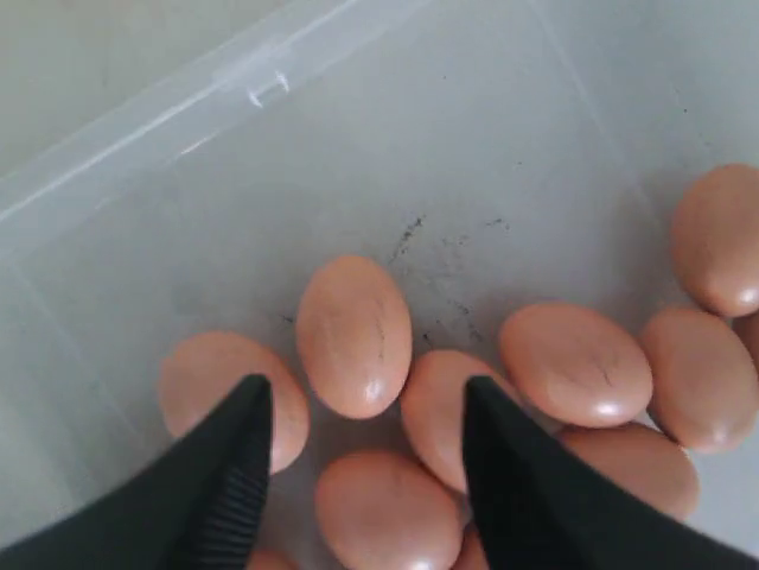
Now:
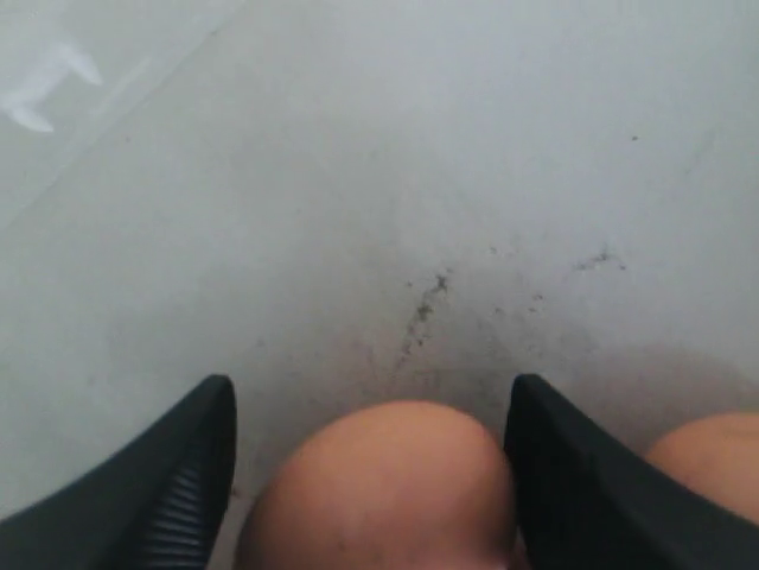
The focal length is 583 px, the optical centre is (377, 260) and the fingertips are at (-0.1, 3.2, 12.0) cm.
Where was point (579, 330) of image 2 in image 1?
[483, 257]
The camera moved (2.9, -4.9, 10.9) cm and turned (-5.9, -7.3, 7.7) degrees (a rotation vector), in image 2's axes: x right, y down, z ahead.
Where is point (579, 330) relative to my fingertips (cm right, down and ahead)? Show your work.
Match in image 1: (483, 257)
Lens distortion: small
Corrected for the turn = (483, 257) rotated by (5.9, 7.3, -7.7) degrees = (557, 176)
Shift in y = 176 − 330 = -154 px
Pixels from centre = 176 − 260 = -84 px
Depth = (focal length × move down − pixels from centre × move ahead) ÷ shift = (583 × (-4.9) − (-84) × 10.9) ÷ (-154) = (-2856.7 − (-915.6)) ÷ (-154) = -1941.1 ÷ (-154) = 12.6 cm
Right of the camera = (x − centre x) × depth ÷ focal length = (579 − 377) × 12.6 ÷ 583 = 4.4 cm
Down from the camera = (y − centre y) × depth ÷ focal length = (330 − 260) × 12.6 ÷ 583 = 1.5 cm
From the fingertips = (right, down, depth) − fingertips = (4.4, 1.5, 12.6) − (-0.1, 3.2, 12.0) = (4.5, -1.7, 0.6) cm
Would the fingertips close on that exact spot? maybe
